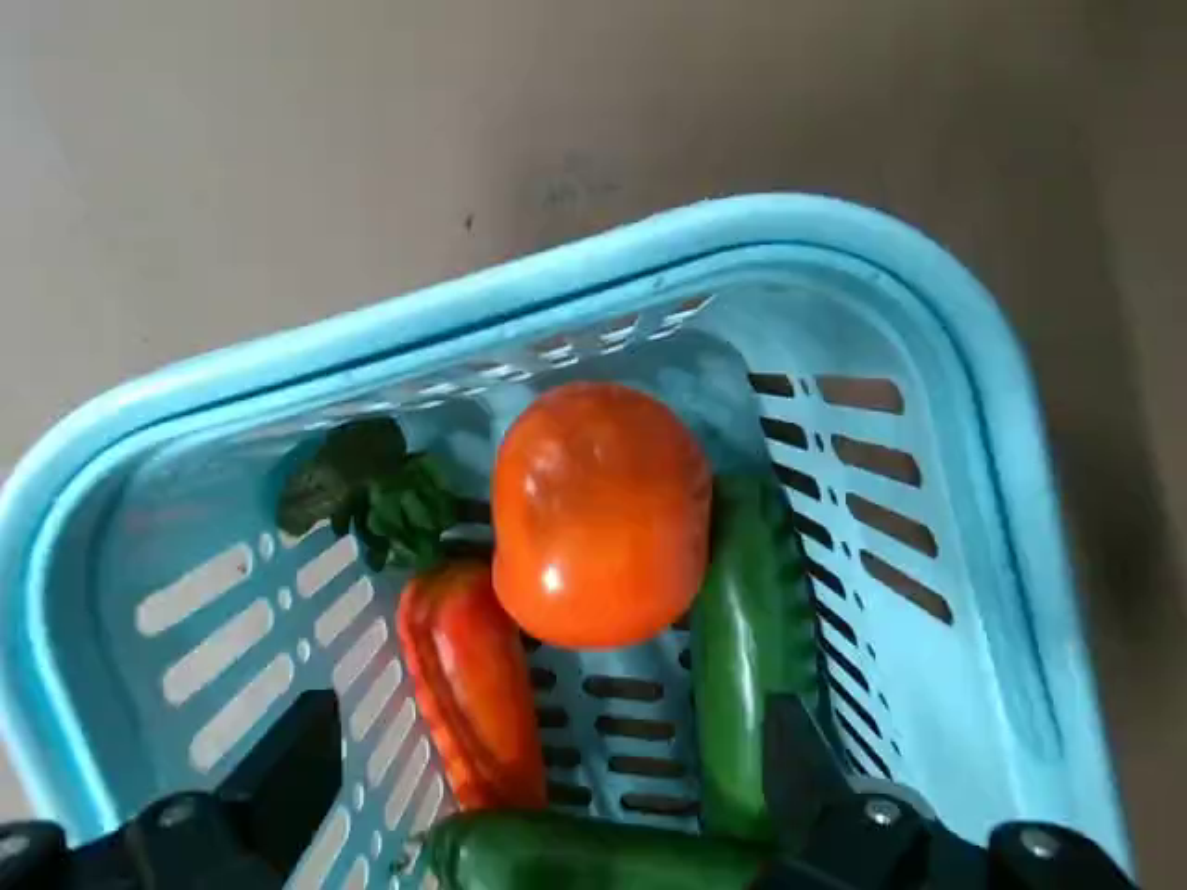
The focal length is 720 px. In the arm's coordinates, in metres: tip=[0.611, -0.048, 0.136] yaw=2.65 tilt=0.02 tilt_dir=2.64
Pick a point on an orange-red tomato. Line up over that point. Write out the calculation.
Orange-red tomato: pixel (603, 481)
Where the gripper would land: (564, 614)
Gap right in the picture ≈ 0.012 m
Gap up in the picture ≈ 0.039 m
Picture right, in the arm's axes = (cos(yaw), sin(yaw)) = (cos(2.65), sin(2.65)) = (-0.882, 0.472)
Picture up, in the arm's axes = (-sin(yaw), cos(yaw)) = (-0.472, -0.882)
Move = gap right · picture right + gap up · picture up = 0.012 · (-0.882, 0.472) + 0.039 · (-0.472, -0.882) = (-0.029, -0.029) m
Goal = tip + move = (0.611, -0.048) + (-0.029, -0.029) = (0.582, -0.077) m
Length of the move = √((-0.029)² + (-0.029)²) = 0.041 m
Lined up to begin with (within 0.02 m)? 0.041 ≥ 0.02, so no
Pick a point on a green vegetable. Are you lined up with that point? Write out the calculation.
Green vegetable: pixel (752, 610)
Where the gripper would land: (564, 614)
Gap right in the picture ≈ 0.063 m
Gap up in the picture ≈ -0.015 m
Picture right, in the arm's axes = (cos(yaw), sin(yaw)) = (cos(2.65), sin(2.65)) = (-0.882, 0.472)
Picture up, in the arm's axes = (-sin(yaw), cos(yaw)) = (-0.472, -0.882)
Move = gap right · picture right + gap up · picture up = 0.063 · (-0.882, 0.472) + (-0.015) · (-0.472, -0.882) = (-0.048, 0.043) m
Goal = tip + move = (0.611, -0.048) + (-0.048, 0.043) = (0.563, -0.005) m
Length of the move = √((-0.048)² + 0.043²) = 0.064 m
Lined up (within 0.02 m)? 0.064 ≥ 0.02, so no
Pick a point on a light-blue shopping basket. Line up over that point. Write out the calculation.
Light-blue shopping basket: pixel (822, 343)
Where the gripper would land: (564, 614)
Gap right in the picture ≈ 0.065 m
Gap up in the picture ≈ 0.076 m
Picture right, in the arm's axes = (cos(yaw), sin(yaw)) = (cos(2.65), sin(2.65)) = (-0.882, 0.472)
Picture up, in the arm's axes = (-sin(yaw), cos(yaw)) = (-0.472, -0.882)
Move = gap right · picture right + gap up · picture up = 0.065 · (-0.882, 0.472) + 0.076 · (-0.472, -0.882) = (-0.093, -0.036) m
Goal = tip + move = (0.611, -0.048) + (-0.093, -0.036) = (0.518, -0.084) m
Length of the move = √((-0.093)² + (-0.036)²) = 0.100 m
Lined up to begin with (within 0.02 m)? 0.100 ≥ 0.02, so no
